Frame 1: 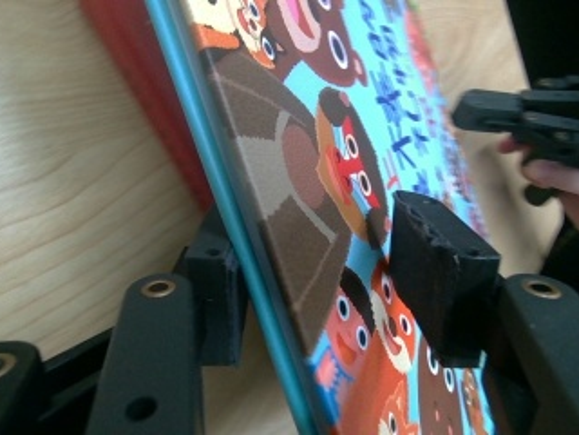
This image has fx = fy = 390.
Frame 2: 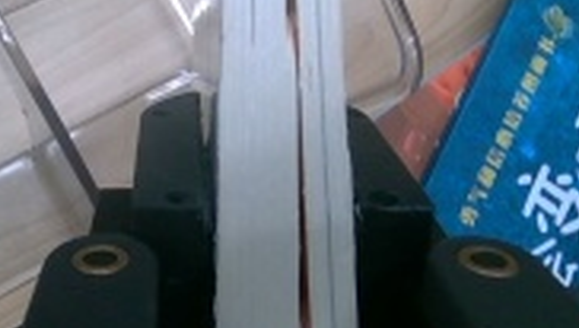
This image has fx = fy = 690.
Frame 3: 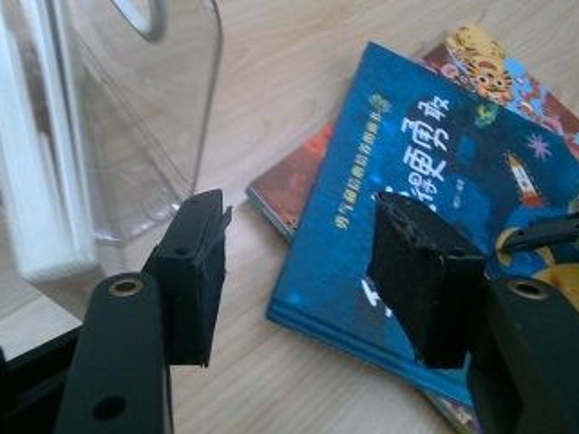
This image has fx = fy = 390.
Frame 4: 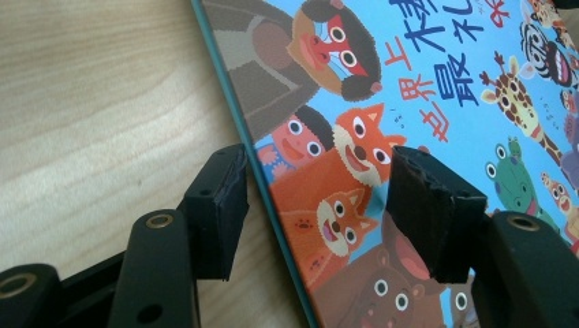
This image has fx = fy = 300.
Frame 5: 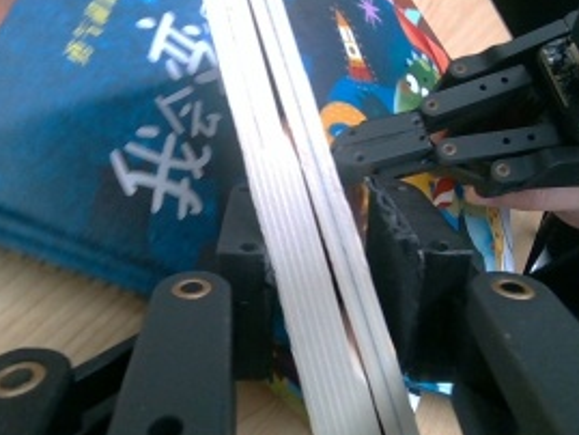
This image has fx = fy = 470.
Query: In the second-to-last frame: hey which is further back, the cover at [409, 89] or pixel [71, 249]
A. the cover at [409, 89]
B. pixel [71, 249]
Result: A. the cover at [409, 89]
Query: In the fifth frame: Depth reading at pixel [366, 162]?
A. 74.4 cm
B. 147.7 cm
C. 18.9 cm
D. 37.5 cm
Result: C. 18.9 cm
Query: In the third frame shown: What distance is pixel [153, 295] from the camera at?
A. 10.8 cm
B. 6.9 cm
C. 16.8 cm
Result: B. 6.9 cm
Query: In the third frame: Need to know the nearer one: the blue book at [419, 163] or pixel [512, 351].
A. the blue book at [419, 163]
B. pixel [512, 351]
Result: B. pixel [512, 351]
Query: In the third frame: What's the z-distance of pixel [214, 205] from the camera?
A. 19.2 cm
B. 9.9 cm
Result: B. 9.9 cm
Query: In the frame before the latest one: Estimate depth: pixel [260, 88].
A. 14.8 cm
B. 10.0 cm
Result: B. 10.0 cm
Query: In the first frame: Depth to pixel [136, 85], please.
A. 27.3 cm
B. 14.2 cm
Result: B. 14.2 cm
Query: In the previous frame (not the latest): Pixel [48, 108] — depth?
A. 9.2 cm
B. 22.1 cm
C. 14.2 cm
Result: A. 9.2 cm
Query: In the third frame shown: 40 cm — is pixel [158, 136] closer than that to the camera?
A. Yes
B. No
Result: A. Yes
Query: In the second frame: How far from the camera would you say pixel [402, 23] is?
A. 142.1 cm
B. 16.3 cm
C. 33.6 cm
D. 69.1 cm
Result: B. 16.3 cm
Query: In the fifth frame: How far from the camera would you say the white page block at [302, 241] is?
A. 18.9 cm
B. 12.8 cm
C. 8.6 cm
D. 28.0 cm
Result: C. 8.6 cm
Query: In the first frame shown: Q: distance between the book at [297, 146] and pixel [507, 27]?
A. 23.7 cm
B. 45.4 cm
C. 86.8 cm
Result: B. 45.4 cm
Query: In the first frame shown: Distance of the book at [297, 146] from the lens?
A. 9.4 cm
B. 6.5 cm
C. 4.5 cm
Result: A. 9.4 cm
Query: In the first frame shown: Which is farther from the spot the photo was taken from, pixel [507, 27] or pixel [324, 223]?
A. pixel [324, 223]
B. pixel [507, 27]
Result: B. pixel [507, 27]
